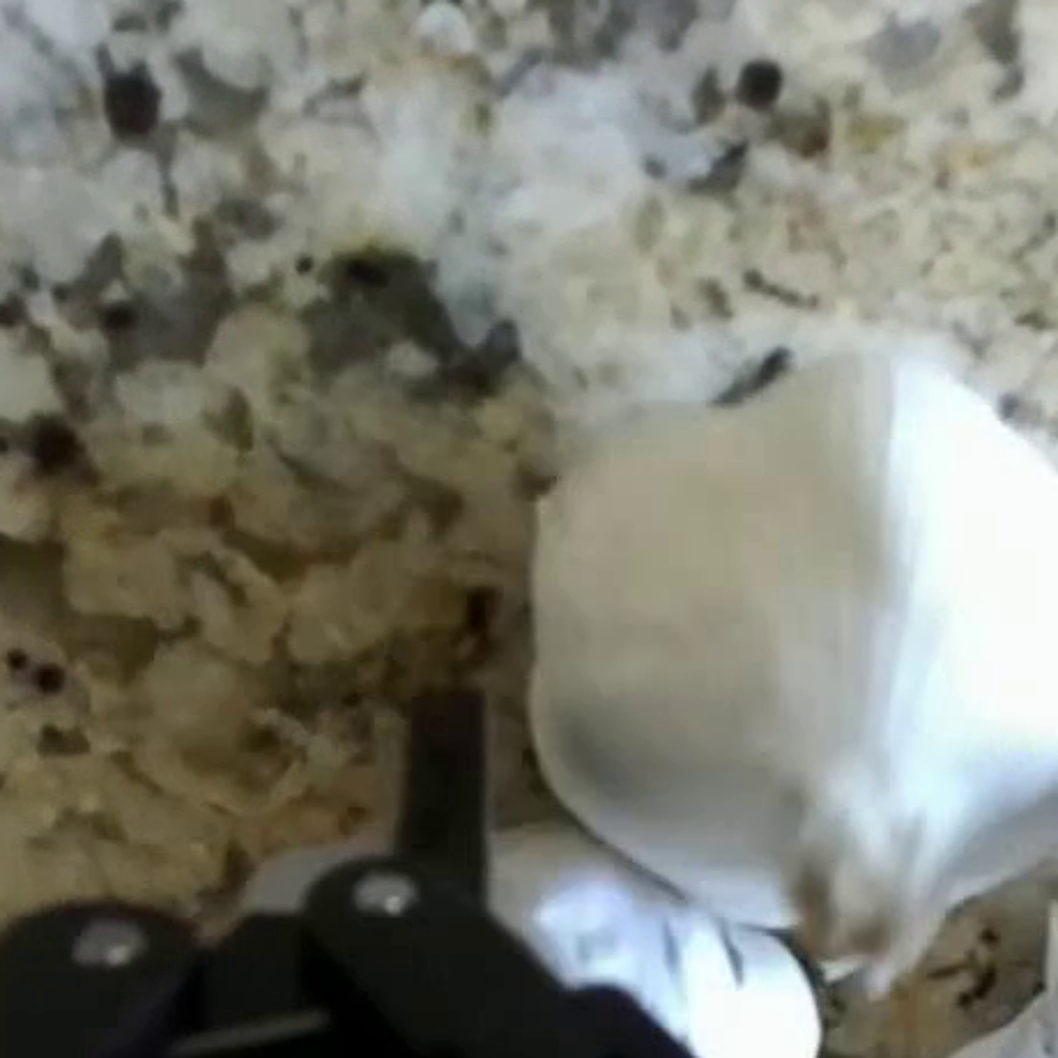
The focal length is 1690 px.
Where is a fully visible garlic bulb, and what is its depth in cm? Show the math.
Location: (836, 617)
Edges: (596, 838), (1043, 458)
Size in the image = sqrt((1043 - 596)^2 + (838 - 458)^2) = 587 px
Physical size: about 5.6 cm
Distance = focal length * physical size / size in the image = 1690 * 5.6 / 587 = 16.1 cm
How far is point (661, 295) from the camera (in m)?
0.175
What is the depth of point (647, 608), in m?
0.156
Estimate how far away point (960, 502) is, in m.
0.153
